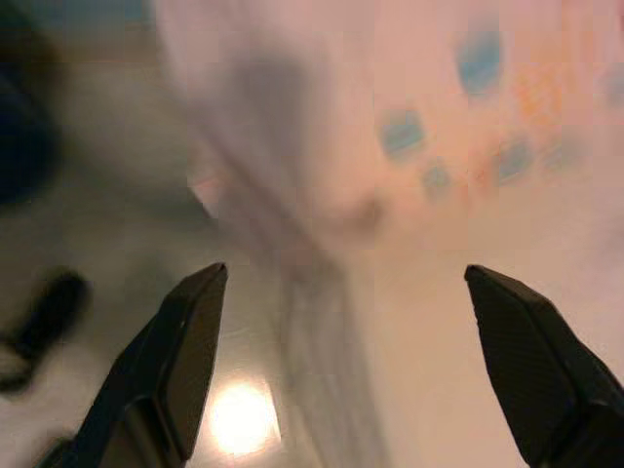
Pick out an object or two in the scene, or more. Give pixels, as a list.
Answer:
- blurred pillow (467, 116)

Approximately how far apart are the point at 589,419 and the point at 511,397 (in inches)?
0.76

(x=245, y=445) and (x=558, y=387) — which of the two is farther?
(x=245, y=445)

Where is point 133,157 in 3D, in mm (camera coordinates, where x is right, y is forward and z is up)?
(-386, 841, 149)

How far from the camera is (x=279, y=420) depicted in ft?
2.23

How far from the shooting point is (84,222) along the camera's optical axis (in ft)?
2.71

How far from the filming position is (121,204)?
0.83 m

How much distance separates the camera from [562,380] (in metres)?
0.07

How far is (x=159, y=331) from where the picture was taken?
76 millimetres

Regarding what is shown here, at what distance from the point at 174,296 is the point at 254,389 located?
66.3 centimetres

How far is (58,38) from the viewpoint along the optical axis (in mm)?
812

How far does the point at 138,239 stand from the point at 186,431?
0.82 m

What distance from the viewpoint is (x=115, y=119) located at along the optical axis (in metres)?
0.84

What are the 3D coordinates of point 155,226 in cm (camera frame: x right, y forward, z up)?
(-33.2, 82.8, 0.0)

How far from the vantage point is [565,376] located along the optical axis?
0.231 ft

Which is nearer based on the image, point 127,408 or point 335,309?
point 127,408

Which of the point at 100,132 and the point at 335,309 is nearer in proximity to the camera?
the point at 335,309
